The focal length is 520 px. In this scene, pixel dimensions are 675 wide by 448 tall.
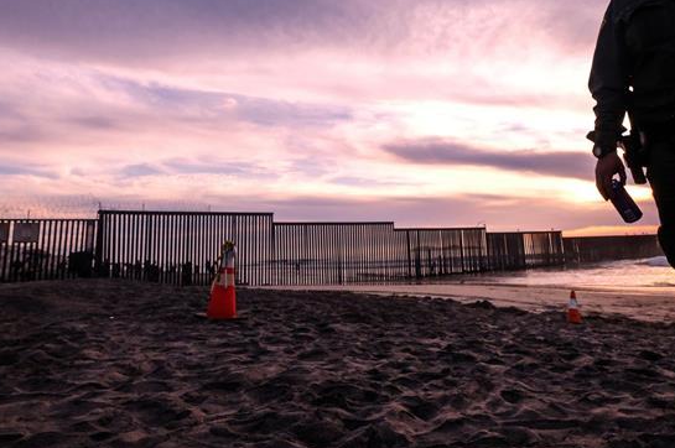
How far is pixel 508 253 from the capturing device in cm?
2427

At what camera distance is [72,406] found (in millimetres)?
2726

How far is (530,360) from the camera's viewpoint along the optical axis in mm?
3664

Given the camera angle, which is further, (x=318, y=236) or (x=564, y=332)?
(x=318, y=236)

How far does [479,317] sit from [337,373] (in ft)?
12.2

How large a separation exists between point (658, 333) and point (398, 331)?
274 centimetres

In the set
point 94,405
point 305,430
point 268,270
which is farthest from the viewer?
point 268,270

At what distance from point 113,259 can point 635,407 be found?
14849 millimetres

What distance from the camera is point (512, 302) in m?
9.04

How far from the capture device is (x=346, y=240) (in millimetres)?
19183

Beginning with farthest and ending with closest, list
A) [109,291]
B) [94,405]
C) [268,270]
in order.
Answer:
[268,270]
[109,291]
[94,405]

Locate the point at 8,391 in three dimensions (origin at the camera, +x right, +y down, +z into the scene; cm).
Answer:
(-174, 88, 303)

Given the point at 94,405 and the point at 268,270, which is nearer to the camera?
the point at 94,405

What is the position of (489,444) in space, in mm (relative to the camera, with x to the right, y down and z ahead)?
(604, 857, 2078)

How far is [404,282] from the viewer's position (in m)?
18.2

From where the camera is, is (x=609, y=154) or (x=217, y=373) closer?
(x=609, y=154)

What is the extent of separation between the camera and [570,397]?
8.86 feet

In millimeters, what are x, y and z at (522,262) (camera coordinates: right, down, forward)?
(9017, 1870, 24701)

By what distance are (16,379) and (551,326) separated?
16.3 feet

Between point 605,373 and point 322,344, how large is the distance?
2075mm

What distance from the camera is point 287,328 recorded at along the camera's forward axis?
5197mm

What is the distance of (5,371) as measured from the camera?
347 centimetres

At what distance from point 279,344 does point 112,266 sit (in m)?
12.2
